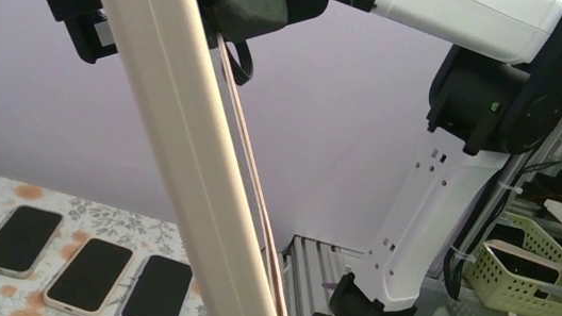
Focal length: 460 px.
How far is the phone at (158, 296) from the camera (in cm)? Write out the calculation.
True span: about 7.1 cm
Edge pixels: (132, 288), (182, 304)
Span in pixels = sqrt((182 - 132)^2 + (304 - 288)^2) = 52 px
Depth = focal length * true span / span in pixels = 460 * 7.1 / 52 = 62.8 cm
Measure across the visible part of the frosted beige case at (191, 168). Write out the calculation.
True span: about 1.2 cm
Edge pixels: (163, 178), (236, 154)
Span in pixels = sqrt((236 - 163)^2 + (178 - 154)^2) = 77 px
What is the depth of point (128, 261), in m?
0.672
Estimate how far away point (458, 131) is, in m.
0.412
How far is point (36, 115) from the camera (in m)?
0.792
